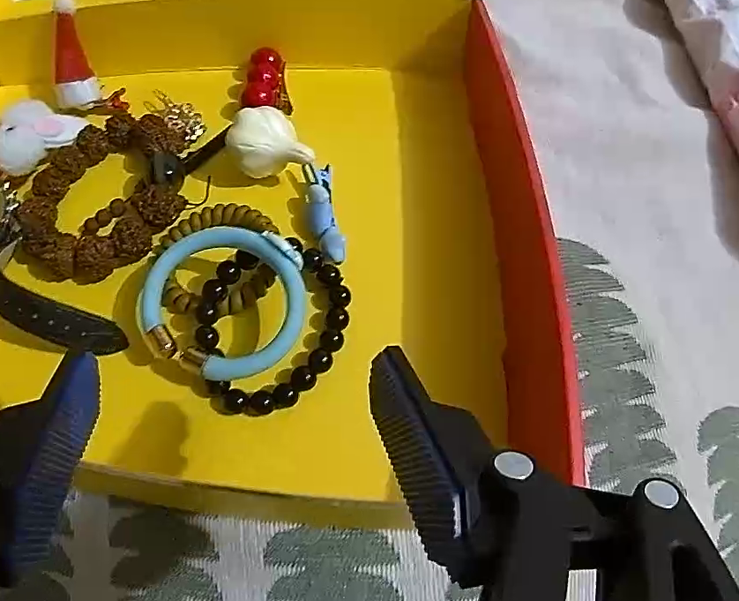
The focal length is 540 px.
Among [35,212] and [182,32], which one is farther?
[182,32]

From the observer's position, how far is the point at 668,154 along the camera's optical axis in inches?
11.42

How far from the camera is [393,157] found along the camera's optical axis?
26.9cm

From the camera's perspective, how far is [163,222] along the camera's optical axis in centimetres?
22.6

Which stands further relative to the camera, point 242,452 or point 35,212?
point 35,212

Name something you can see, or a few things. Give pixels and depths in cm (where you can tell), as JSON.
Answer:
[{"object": "black watch", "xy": [55, 316], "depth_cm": 18.9}, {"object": "open yellow box", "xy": [426, 272], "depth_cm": 23.6}, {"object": "blue bangle", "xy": [223, 307]}, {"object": "Santa hat charm", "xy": [73, 56], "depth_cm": 25.9}, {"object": "black bead bracelet", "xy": [311, 360]}, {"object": "white plush charm", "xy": [29, 135], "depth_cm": 22.7}]

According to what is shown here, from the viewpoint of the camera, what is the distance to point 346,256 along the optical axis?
237mm

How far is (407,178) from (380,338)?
3.38 inches

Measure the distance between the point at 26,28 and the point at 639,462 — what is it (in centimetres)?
41.3

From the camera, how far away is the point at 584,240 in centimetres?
25.8

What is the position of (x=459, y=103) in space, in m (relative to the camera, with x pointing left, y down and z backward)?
(-0.055, -0.108, -0.294)

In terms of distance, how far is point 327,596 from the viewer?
178 millimetres

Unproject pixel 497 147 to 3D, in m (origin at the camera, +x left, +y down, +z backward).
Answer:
(-0.062, -0.067, -0.242)

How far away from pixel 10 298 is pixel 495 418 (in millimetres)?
197

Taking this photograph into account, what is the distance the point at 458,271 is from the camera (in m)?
0.237

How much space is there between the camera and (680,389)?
227mm

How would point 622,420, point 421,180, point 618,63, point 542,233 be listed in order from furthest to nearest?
point 618,63
point 421,180
point 622,420
point 542,233

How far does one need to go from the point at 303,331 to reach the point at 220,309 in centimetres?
3.4
